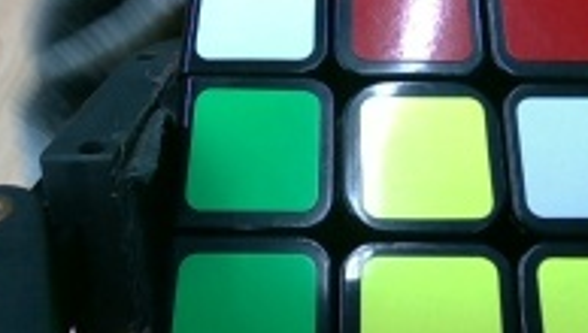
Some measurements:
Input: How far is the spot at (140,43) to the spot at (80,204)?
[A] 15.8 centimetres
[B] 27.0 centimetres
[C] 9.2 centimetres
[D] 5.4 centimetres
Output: D
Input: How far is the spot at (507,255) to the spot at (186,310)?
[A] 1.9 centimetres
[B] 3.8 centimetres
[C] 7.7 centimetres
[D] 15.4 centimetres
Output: B
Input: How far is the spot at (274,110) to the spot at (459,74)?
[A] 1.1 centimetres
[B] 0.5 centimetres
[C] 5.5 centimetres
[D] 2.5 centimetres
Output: D
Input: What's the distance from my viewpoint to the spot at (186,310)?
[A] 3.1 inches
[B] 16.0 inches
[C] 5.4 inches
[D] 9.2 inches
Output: A
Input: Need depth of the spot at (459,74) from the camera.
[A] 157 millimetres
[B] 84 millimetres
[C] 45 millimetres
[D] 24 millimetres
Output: B
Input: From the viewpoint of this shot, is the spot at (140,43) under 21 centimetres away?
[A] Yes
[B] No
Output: A
